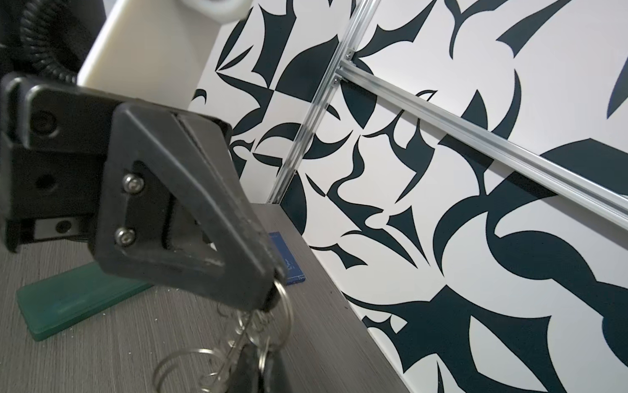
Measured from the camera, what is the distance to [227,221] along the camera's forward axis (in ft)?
0.277

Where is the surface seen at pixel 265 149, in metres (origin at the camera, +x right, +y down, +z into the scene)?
(-0.144, -0.127, 0.798)

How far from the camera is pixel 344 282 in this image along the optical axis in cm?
72.4

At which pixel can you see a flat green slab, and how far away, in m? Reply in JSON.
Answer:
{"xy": [79, 295], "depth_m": 0.341}

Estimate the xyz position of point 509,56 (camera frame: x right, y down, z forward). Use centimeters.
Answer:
(30.8, -21.2, 52.7)

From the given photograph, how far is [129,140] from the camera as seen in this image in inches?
3.54

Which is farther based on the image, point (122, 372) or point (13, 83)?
point (122, 372)

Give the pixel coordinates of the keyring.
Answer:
(246, 333)

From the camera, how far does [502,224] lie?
526 mm

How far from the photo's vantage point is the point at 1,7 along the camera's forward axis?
10.6cm

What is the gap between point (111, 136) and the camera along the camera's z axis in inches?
3.58

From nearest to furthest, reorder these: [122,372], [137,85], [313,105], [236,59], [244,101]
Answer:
1. [137,85]
2. [122,372]
3. [236,59]
4. [244,101]
5. [313,105]

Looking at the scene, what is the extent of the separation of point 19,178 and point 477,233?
1.979ft

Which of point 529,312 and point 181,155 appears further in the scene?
point 529,312

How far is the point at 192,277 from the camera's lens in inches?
3.57

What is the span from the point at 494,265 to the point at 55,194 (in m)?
0.596

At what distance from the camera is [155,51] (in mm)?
105

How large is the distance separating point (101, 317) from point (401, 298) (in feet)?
1.809

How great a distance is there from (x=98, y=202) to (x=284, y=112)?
693 millimetres
